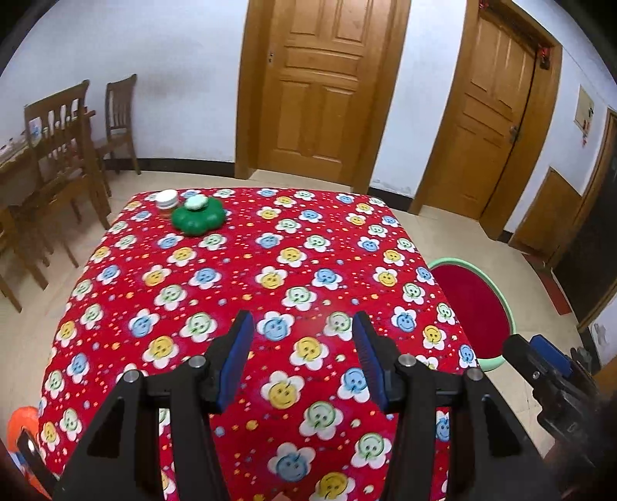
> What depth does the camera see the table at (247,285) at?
Roughly 0.286 metres from the viewpoint.
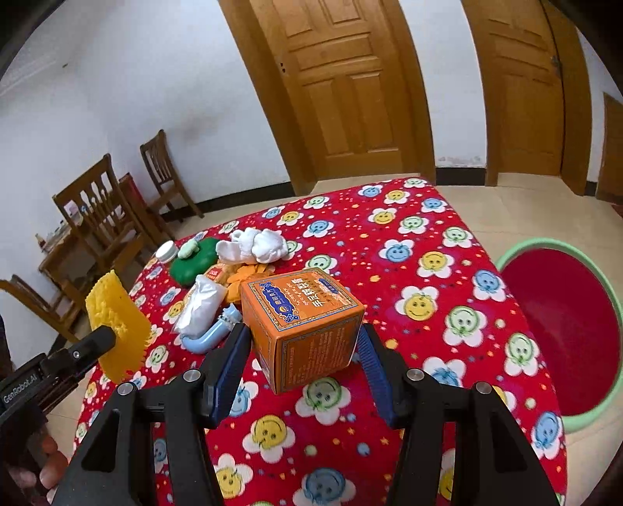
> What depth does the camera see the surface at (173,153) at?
Roughly 1.681 metres from the viewpoint.
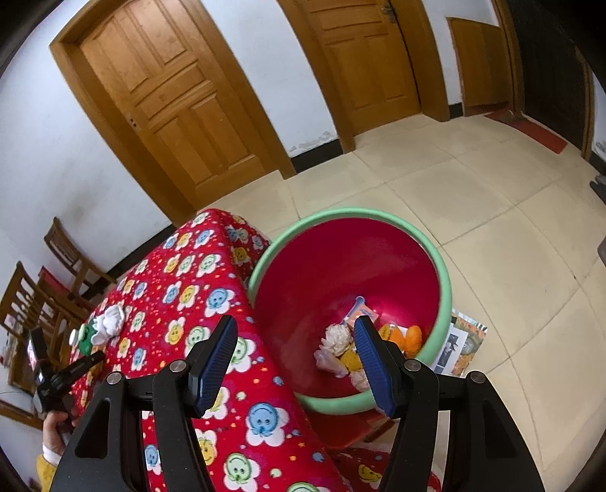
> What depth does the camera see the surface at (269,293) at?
Roughly 0.327 metres from the viewpoint.
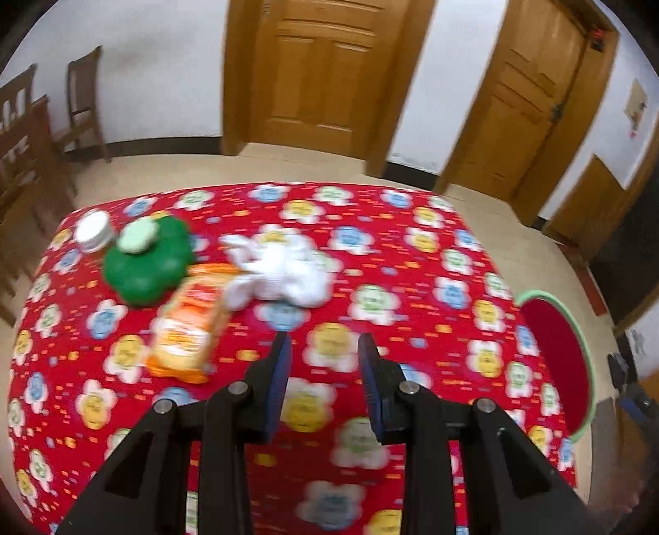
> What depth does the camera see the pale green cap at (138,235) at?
Roughly 0.166 metres from the viewpoint.
